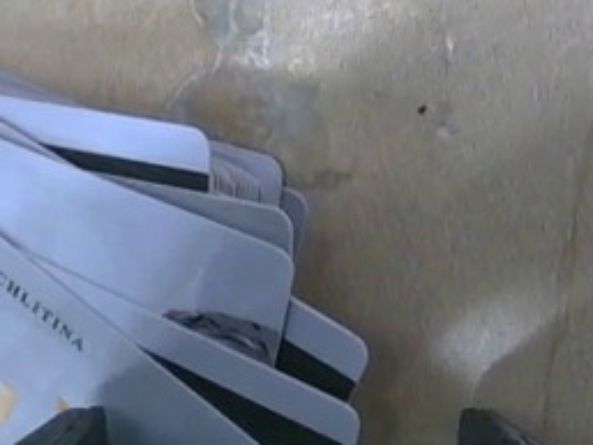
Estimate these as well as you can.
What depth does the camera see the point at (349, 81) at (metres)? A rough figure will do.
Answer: 0.14 metres from the camera.
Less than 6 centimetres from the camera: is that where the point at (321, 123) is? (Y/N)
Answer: N
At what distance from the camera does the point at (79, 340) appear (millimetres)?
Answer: Around 147 millimetres.
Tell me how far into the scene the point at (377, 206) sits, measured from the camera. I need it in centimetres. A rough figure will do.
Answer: About 15 centimetres.
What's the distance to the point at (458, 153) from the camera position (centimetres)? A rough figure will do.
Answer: It's about 14 centimetres away.
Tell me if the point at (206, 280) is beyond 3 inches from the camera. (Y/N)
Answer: Y
